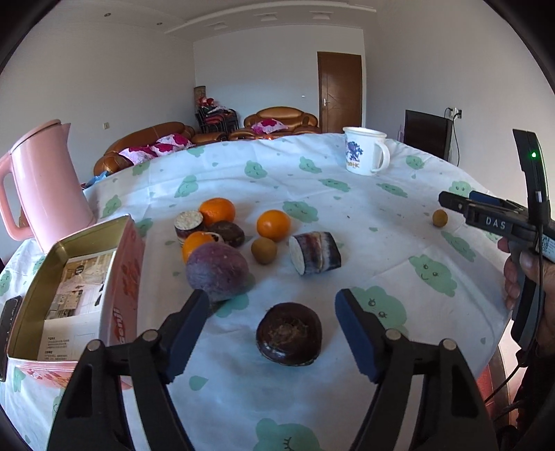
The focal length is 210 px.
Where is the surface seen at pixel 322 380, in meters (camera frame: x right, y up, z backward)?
(0.033, -0.093, -0.113)

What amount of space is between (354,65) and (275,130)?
227.8cm

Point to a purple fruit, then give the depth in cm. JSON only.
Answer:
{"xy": [217, 271], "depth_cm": 14.8}

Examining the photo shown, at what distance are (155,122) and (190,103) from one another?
119.4 cm

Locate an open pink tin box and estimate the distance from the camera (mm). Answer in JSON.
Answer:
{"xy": [128, 264], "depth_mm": 178}

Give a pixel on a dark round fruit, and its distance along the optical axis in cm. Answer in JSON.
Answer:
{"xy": [289, 334], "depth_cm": 11.6}

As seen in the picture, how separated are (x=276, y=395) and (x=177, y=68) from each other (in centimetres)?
469.3

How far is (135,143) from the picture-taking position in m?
2.159

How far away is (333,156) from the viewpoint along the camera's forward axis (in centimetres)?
47.3

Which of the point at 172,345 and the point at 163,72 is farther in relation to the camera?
the point at 163,72

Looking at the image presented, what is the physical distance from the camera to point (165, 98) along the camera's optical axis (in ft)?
9.130

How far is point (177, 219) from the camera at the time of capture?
226 mm

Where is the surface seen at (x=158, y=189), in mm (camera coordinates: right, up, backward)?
(-229, 96, -377)

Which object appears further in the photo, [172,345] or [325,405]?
[325,405]

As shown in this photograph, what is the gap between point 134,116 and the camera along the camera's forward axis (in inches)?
89.22

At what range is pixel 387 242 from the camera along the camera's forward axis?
8.86 inches

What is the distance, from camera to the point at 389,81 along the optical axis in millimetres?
2229

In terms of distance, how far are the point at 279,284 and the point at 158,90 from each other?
3.977 m

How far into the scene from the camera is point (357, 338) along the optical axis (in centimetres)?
7.8

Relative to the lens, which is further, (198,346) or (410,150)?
(410,150)

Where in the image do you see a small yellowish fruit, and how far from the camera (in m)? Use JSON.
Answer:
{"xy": [440, 218], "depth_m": 0.238}
